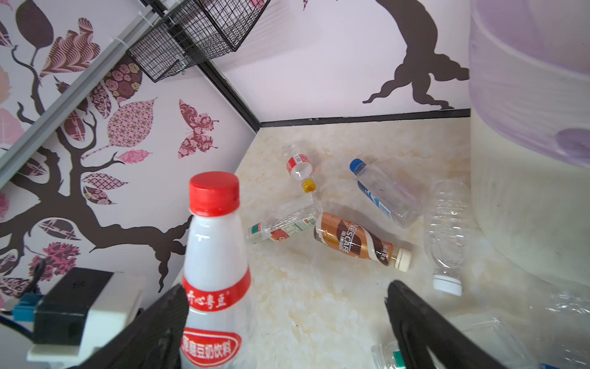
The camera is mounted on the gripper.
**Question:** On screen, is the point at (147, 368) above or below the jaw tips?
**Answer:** below

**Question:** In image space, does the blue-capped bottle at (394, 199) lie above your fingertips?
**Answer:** yes

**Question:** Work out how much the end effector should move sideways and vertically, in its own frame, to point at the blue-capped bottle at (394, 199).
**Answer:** 18.6cm right; 10.7cm down

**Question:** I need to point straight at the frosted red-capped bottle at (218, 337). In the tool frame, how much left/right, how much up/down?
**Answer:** 4.6cm left; 5.9cm down

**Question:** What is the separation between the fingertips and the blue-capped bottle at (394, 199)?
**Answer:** 32.9cm

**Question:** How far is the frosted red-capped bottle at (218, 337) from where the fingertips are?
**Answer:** 7.6cm

